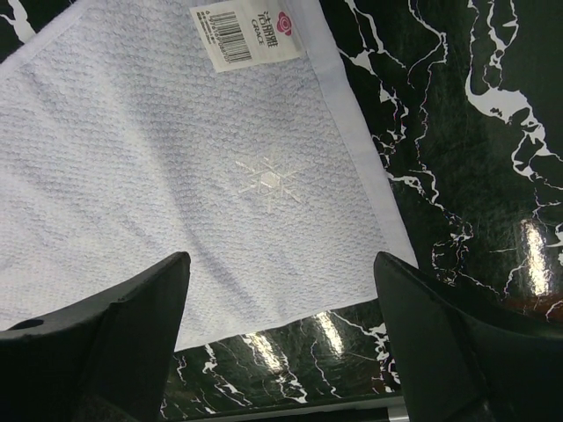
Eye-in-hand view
How far away is the white towel near (142, 154) from the hand's fingertips? The distance from the fingertips to the white towel near (142, 154) is 11.3cm.
